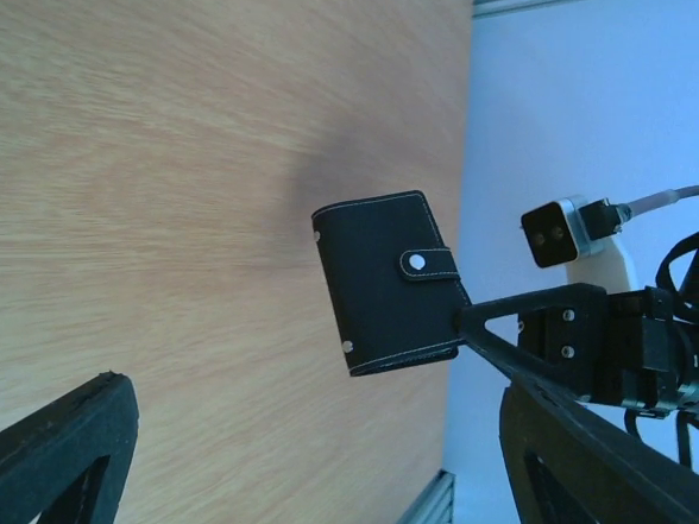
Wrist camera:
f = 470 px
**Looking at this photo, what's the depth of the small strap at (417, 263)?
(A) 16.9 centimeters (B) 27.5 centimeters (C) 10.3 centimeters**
B

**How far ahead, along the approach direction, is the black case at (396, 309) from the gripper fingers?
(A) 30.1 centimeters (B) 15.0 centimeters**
B

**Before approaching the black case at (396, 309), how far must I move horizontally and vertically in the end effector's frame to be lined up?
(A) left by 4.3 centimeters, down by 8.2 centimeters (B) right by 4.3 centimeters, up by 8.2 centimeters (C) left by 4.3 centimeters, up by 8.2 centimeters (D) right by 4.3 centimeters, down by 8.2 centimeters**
D

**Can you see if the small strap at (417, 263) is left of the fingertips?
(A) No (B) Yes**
A

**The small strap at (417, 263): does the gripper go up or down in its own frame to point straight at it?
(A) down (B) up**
A

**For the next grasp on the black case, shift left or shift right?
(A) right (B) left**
A

